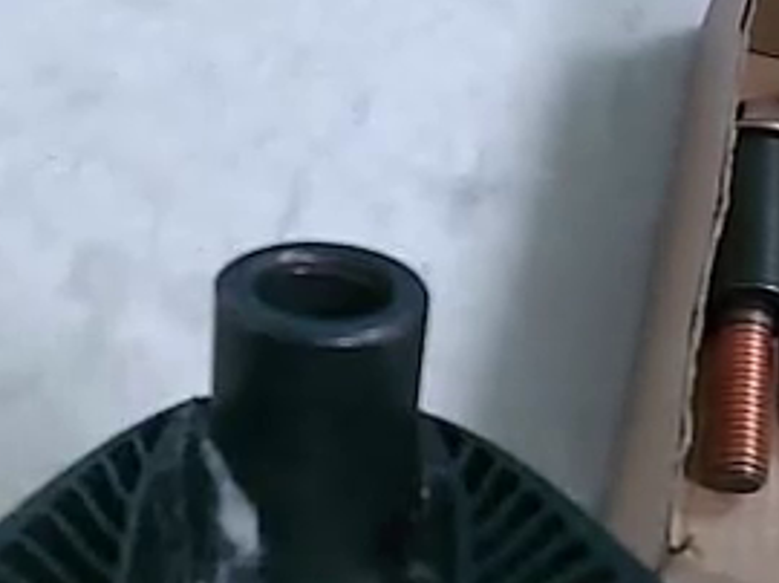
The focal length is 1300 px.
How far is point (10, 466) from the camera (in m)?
0.207
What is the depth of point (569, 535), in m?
0.110
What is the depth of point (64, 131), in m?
0.248
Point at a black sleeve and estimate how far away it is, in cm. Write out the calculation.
Pixel: (318, 419)
Edges: (212, 454), (419, 463)
Size in pixels = √((419 - 212)² + (463 - 454)²) = 207 px
Actual size ≈ 2.0 cm
Distance from the camera = focal length · actual size / size in pixels = 1300 · 2.0 / 207 = 12.6 cm
